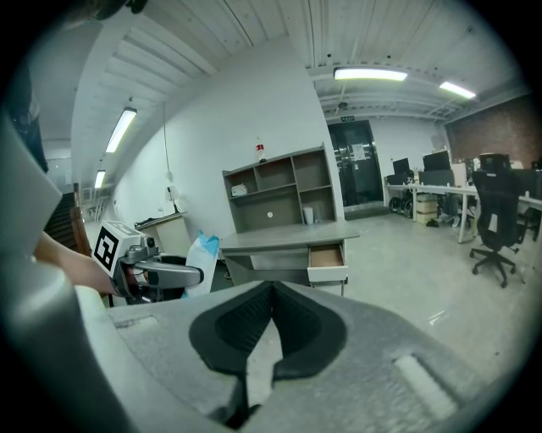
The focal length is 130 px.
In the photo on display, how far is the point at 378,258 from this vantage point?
4.355ft

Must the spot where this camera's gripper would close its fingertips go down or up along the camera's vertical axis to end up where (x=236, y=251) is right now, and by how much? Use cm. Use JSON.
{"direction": "down", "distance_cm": 19.3}

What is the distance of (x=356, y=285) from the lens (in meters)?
1.054

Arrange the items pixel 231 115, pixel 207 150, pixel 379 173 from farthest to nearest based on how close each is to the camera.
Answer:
1. pixel 379 173
2. pixel 207 150
3. pixel 231 115

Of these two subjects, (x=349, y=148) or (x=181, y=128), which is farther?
(x=349, y=148)

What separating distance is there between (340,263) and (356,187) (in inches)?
134.69

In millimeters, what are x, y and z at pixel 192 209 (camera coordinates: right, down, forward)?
(-992, -86, 1423)

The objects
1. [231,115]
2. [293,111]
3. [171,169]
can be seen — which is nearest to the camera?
[293,111]

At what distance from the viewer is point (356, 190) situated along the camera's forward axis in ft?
10.608

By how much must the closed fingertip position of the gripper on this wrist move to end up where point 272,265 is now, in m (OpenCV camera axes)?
(-0.003, 0.462, 1.187)

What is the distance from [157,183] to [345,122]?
14.625ft

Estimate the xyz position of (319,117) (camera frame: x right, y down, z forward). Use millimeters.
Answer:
(395, -838, 896)

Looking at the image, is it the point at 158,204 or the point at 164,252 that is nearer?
the point at 164,252

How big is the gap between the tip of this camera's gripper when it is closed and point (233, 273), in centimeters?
101.0

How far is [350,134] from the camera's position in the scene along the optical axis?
2940 millimetres

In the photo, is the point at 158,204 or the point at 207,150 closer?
the point at 207,150

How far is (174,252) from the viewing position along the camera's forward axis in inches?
40.99

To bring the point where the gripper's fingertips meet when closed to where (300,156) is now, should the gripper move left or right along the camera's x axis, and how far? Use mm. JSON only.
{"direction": "right", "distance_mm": 225}

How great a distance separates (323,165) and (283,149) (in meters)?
0.362

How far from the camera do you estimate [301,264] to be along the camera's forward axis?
1187 mm

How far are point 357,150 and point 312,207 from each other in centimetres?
337.6

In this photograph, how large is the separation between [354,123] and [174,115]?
4.202 metres

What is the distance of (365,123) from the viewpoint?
2723 millimetres

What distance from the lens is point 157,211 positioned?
57.02 inches

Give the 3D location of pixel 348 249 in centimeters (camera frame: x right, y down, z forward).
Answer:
(113.9, 51.1, 174.5)

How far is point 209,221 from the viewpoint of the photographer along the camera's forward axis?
1.378 m

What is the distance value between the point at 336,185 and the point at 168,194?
1.795 meters
